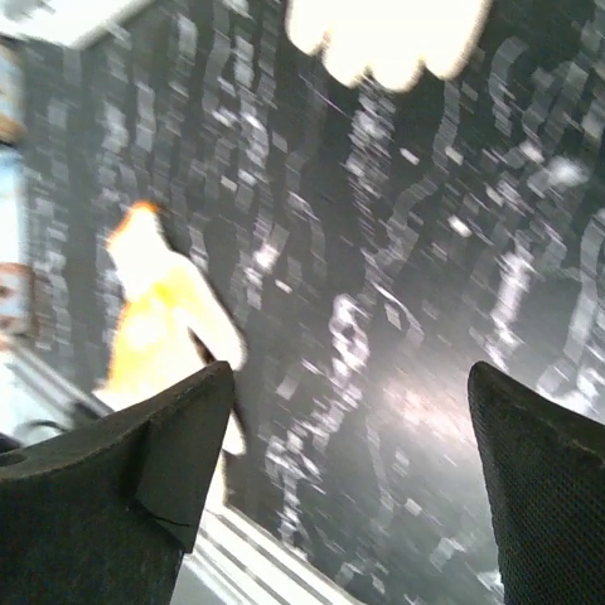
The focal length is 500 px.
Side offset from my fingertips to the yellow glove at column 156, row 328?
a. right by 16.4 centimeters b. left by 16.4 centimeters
b
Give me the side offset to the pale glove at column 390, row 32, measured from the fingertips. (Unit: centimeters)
right by 1.9 centimeters
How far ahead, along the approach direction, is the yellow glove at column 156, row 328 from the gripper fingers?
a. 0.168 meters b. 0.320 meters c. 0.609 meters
a
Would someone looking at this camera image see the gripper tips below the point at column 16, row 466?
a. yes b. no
b
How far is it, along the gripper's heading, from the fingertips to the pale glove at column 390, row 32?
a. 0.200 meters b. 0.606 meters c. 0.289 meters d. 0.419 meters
a
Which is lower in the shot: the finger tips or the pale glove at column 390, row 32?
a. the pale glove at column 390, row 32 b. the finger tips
b
